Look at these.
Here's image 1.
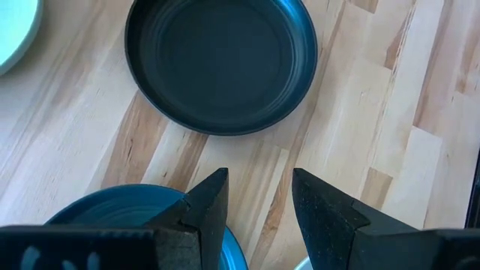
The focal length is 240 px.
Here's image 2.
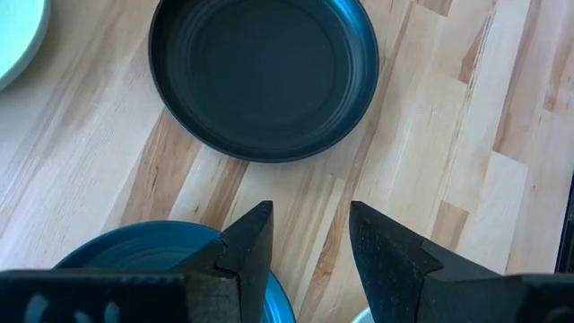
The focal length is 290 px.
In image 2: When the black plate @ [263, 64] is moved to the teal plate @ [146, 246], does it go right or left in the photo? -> left
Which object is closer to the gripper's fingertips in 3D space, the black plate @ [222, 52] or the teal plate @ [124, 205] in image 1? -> teal plate
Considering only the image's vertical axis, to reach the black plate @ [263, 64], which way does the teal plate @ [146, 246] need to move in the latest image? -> up
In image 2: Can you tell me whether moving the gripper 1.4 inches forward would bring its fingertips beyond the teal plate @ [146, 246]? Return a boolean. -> false
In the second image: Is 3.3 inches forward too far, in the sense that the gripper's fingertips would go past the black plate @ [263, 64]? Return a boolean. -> false
